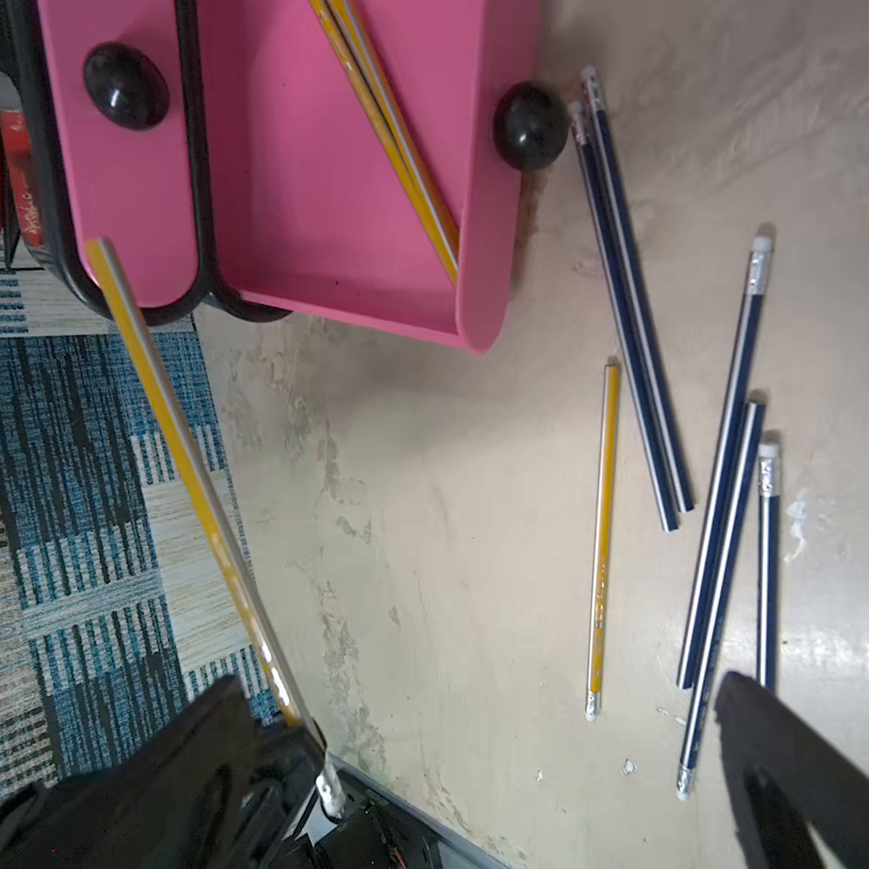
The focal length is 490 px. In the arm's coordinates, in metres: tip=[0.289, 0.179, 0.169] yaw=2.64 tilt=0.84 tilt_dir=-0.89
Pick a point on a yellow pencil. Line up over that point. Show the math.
Yellow pencil: pixel (614, 369)
Going straight down, the gripper lands at: (757, 515)
Offset right in the picture ~ -0.070 m
Offset up in the picture ~ 0.052 m
Picture right, in the arm's axes = (cos(yaw), sin(yaw)) = (cos(2.64), sin(2.64)) = (-0.877, 0.481)
Picture up, in the arm's axes = (-sin(yaw), cos(yaw)) = (-0.481, -0.877)
Move = offset right * picture right + offset up * picture up = -0.070 * (-0.877, 0.481) + 0.052 * (-0.481, -0.877) = (0.036, -0.079) m
Goal = tip + move = (0.289, 0.179) + (0.036, -0.079) = (0.325, 0.100) m
Distance to move = sqrt(0.036**2 + (-0.079)**2) = 0.087 m
Already lined up (within 0.02 m)? 0.087 >= 0.02, so no
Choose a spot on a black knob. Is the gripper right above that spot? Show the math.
Black knob: pixel (126, 85)
Going straight down, the gripper lands at: (757, 515)
Offset right in the picture ~ -0.213 m
Offset up in the picture ~ 0.164 m
Picture right, in the arm's axes = (cos(yaw), sin(yaw)) = (cos(2.64), sin(2.64)) = (-0.877, 0.481)
Picture up, in the arm's axes = (-sin(yaw), cos(yaw)) = (-0.481, -0.877)
Move = offset right * picture right + offset up * picture up = -0.213 * (-0.877, 0.481) + 0.164 * (-0.481, -0.877) = (0.108, -0.246) m
Goal = tip + move = (0.289, 0.179) + (0.108, -0.246) = (0.397, -0.067) m
Distance to move = sqrt(0.108**2 + (-0.246)**2) = 0.269 m
Lined up (within 0.02 m)? 0.269 >= 0.02, so no
